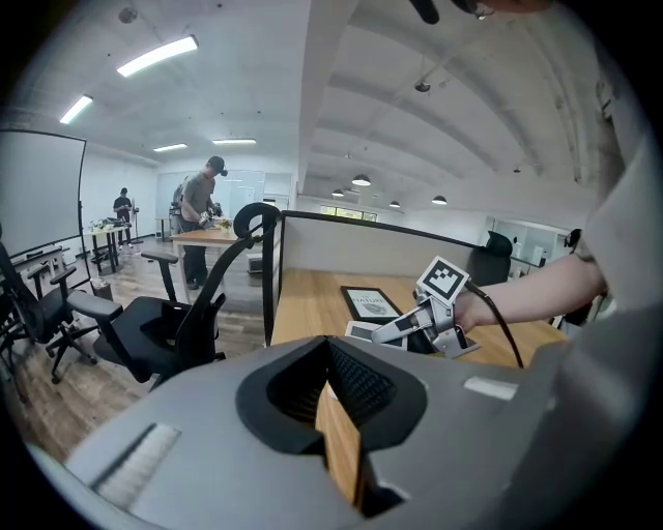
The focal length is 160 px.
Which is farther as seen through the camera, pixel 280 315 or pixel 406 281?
pixel 406 281

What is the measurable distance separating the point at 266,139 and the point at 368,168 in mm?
3941

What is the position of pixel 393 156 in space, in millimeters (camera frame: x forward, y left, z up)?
(4555, -2190, 3685)

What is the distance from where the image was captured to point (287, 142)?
422.8 cm

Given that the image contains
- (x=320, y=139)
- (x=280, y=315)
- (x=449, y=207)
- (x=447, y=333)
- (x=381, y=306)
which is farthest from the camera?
(x=449, y=207)

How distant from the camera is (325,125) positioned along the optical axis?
3.458 m

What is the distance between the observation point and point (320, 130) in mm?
3700

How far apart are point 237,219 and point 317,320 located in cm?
40.5

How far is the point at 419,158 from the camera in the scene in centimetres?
433.1

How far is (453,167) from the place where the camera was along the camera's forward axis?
4171 mm

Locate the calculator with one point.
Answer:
(361, 332)

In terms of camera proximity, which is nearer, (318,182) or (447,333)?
(447,333)

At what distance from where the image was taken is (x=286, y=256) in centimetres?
70.8

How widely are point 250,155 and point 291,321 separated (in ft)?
19.057

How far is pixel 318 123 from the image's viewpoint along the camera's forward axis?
339.2cm

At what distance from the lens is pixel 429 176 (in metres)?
5.291

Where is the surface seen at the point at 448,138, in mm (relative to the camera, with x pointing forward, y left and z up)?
(2920, -3195, 3390)

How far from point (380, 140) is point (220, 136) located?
498.9 cm
